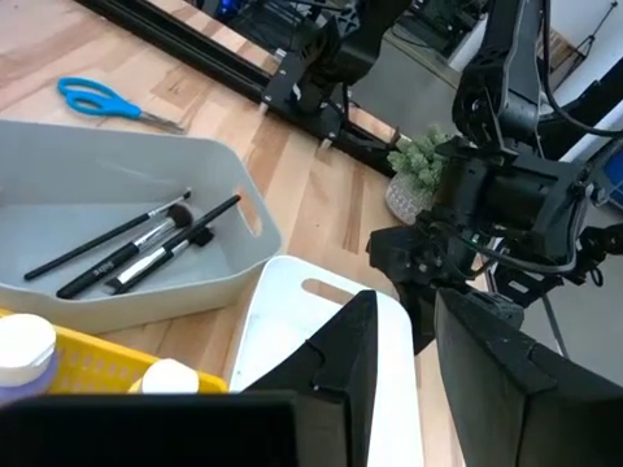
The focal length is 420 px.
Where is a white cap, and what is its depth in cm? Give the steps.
Position in the image: (17, 339)
Opposite edges: (16, 314), (16, 385)
Size in pixels = 385 − 314 = 71 px
Actual size ≈ 3.2 cm
Depth = focal length × actual size ÷ size in pixels = 420 × 3.2 ÷ 71 = 18.9 cm
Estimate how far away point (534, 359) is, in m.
0.068
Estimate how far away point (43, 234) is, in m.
0.326
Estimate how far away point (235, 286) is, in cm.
34.4
